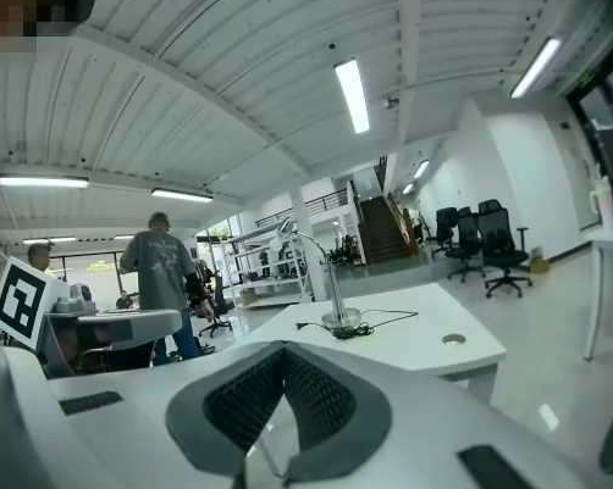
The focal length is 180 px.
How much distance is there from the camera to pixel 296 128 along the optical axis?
251.3cm

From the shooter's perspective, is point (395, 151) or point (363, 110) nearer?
point (363, 110)

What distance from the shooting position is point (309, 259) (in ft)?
12.888

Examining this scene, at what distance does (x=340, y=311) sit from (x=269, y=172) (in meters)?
3.619

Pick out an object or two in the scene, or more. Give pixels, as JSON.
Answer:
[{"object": "cable", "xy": [349, 332]}]

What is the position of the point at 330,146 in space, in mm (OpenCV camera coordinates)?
(467, -1812, 3250)

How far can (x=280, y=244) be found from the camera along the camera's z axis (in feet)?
2.174

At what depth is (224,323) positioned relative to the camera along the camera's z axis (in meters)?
3.079

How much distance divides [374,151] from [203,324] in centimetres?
509.5

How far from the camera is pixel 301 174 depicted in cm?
404.3

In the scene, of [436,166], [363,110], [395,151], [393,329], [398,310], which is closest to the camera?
[393,329]

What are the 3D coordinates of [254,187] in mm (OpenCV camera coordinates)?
(-1210, -1379, 4188)

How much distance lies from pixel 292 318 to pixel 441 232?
449.3cm

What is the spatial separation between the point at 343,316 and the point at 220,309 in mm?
3162

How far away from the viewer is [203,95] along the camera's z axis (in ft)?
4.471

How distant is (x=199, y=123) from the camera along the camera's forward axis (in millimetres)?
1828

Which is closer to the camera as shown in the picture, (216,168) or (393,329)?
(393,329)

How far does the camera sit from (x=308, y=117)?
7.676 ft
